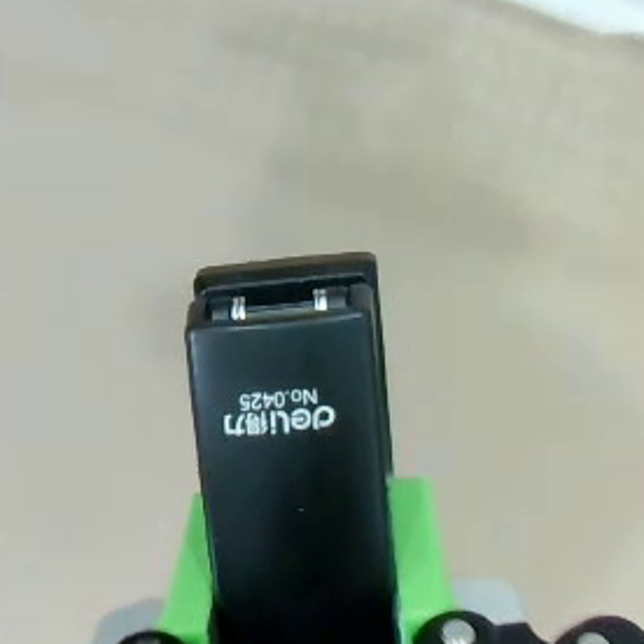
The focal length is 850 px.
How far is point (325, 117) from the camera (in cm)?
33.3
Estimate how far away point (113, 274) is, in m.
0.36
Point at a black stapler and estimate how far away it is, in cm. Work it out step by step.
Pixel: (288, 549)
Edges: (208, 554), (394, 538)
Apparent size = √((394 - 208)² + (554 - 538)²) = 187 px
True size ≈ 2.7 cm
Distance = focal length · true size / apparent size = 850 · 2.7 / 187 = 12.3 cm
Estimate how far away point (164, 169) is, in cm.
34.9
